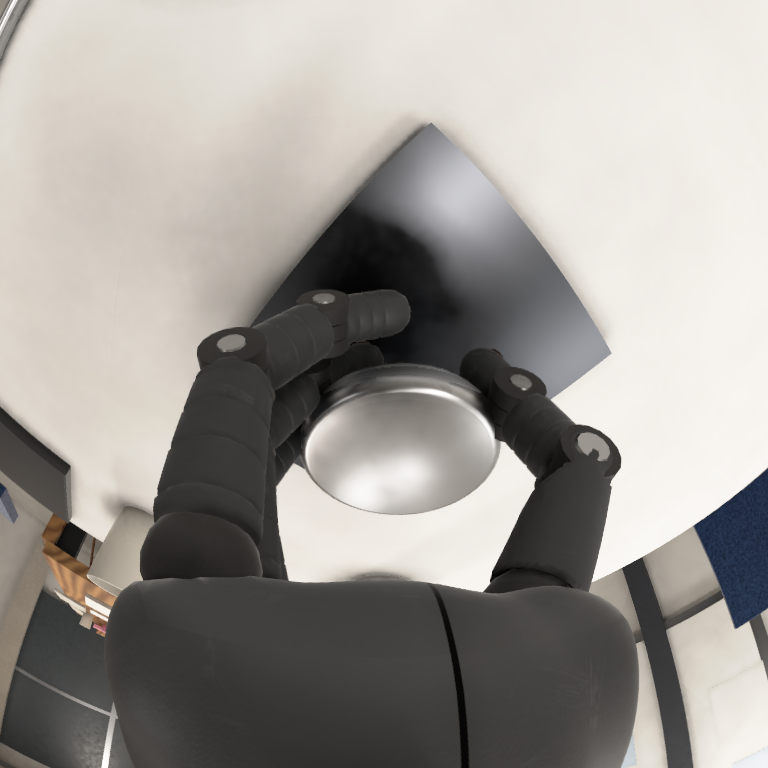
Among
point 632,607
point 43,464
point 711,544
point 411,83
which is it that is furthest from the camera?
point 632,607

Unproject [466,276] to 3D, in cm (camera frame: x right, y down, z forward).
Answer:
(3.4, -4.4, 13.5)

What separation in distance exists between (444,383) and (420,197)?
70mm

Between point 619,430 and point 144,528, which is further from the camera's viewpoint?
point 144,528

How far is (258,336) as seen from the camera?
79mm

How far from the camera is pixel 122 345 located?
166mm

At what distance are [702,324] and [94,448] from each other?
1.536ft

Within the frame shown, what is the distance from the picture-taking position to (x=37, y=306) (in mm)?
146

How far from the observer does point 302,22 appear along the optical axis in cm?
7.8

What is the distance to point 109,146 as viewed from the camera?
9.9 cm

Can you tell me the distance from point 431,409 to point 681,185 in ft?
0.55

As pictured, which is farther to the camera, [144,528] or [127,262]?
[144,528]

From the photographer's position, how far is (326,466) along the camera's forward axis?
126mm

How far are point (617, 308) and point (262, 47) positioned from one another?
0.20 meters

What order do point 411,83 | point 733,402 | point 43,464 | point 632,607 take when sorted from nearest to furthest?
point 411,83 < point 733,402 < point 43,464 < point 632,607

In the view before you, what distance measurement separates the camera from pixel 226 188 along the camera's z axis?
12.0cm

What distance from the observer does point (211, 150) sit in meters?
0.11

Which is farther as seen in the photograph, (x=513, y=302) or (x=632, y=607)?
(x=632, y=607)

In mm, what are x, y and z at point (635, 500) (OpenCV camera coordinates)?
(244, 113, 264)

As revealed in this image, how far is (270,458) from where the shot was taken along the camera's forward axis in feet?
0.28

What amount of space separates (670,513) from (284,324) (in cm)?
45.0

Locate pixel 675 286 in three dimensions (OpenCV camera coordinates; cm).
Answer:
(16.0, -5.3, 13.9)

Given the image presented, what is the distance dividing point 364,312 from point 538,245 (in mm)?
81
